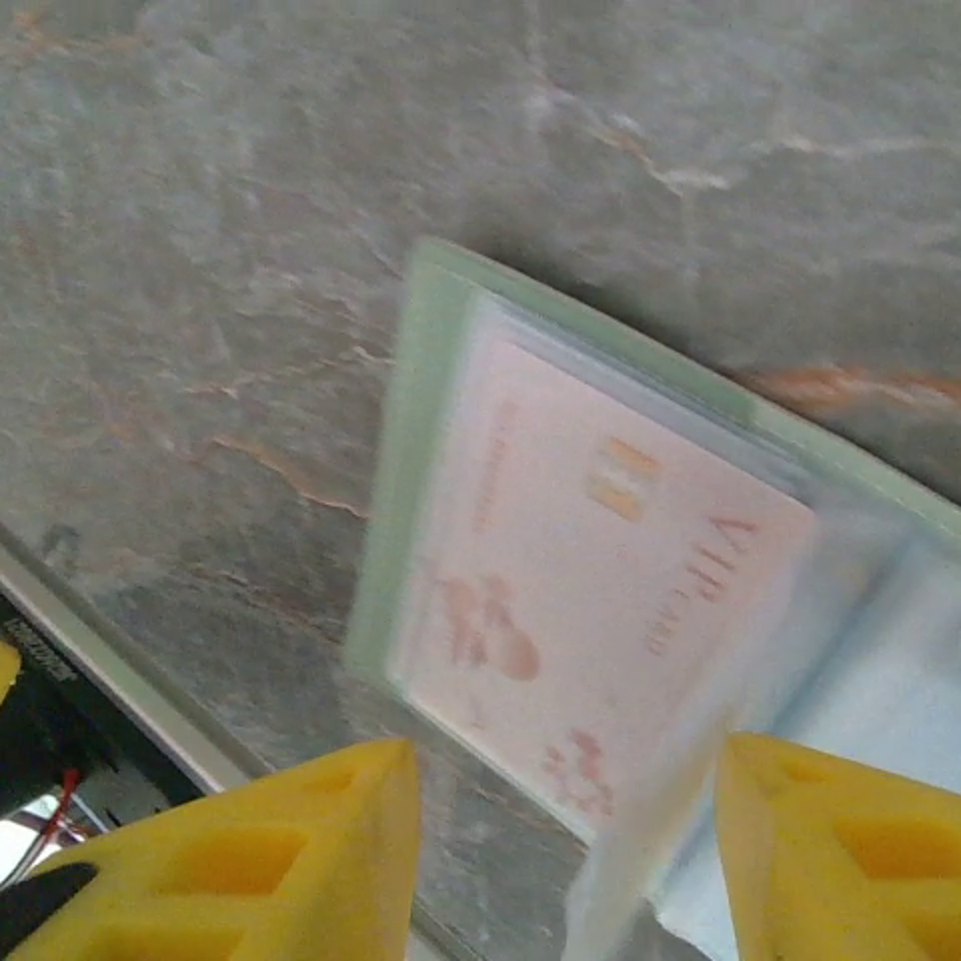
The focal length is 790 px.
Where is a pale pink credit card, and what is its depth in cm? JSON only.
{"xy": [599, 555], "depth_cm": 12.4}
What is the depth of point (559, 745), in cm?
14.9
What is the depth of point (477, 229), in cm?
12.8
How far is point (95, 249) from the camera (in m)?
0.199
